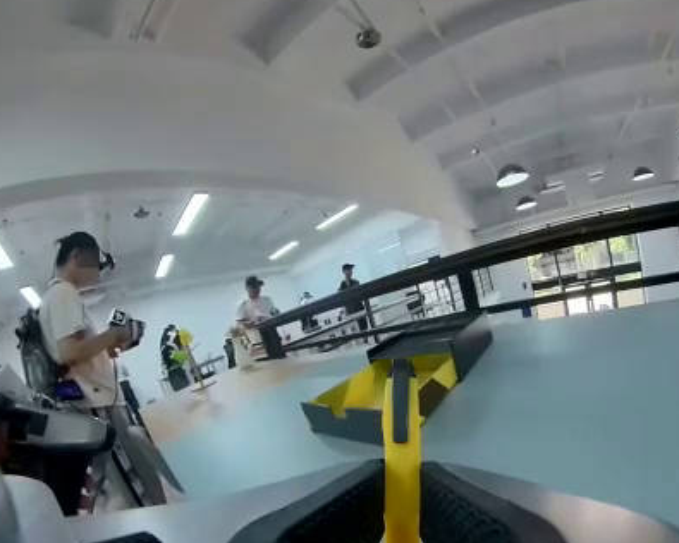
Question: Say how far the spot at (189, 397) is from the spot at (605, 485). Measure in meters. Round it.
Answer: Approx. 1.54 meters.

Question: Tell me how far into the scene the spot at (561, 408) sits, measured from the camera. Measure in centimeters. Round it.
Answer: Approx. 21 centimeters.

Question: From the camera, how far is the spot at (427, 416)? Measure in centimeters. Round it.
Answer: Approx. 31 centimeters.

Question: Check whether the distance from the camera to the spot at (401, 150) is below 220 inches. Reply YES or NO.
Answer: YES.

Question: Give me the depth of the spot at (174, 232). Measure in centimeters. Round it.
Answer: Approx. 405 centimeters.

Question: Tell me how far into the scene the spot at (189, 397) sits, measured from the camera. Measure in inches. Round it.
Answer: Approx. 47 inches.

